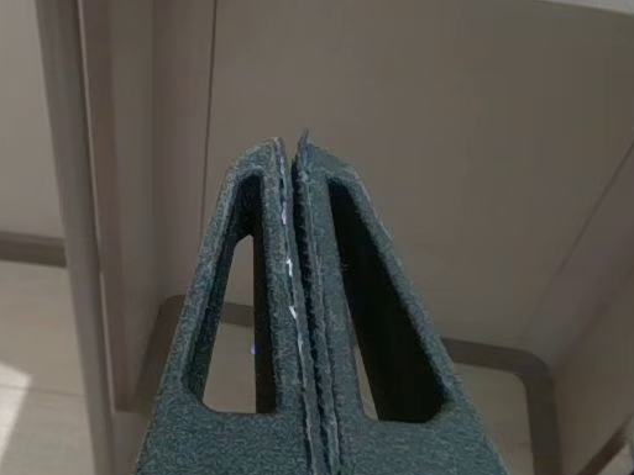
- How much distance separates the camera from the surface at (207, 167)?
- That's 77.1 centimeters.
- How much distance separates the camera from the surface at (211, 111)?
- That's 71.8 centimeters.
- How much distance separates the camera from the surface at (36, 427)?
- That's 82.8 centimeters.
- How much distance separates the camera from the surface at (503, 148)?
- That's 74.3 centimeters.
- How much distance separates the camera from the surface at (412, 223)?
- That's 82.8 centimeters.
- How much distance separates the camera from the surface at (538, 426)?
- That's 92.8 centimeters.
